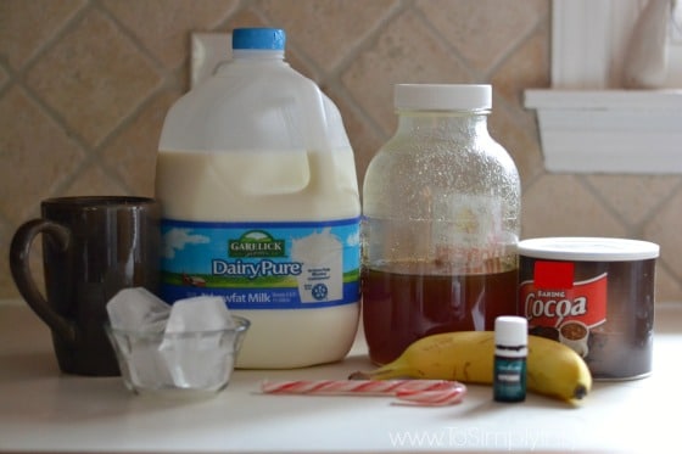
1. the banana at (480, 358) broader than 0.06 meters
No
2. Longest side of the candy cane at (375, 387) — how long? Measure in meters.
~0.14 meters
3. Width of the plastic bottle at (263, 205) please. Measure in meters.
~0.14 meters
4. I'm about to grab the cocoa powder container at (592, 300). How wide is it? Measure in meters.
~0.10 meters
